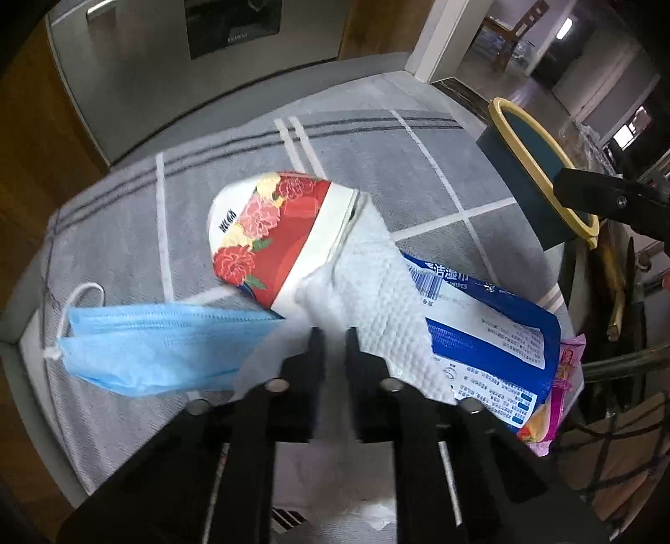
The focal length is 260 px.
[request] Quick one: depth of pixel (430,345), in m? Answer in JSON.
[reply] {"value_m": 0.113}
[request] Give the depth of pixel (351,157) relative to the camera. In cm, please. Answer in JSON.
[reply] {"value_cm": 20.7}
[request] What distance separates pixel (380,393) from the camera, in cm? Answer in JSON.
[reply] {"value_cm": 7.6}
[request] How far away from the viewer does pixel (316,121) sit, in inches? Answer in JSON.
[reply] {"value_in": 8.5}
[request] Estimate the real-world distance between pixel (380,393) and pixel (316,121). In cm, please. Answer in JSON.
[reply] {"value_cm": 23.4}
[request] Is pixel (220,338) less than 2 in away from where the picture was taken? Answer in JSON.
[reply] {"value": false}
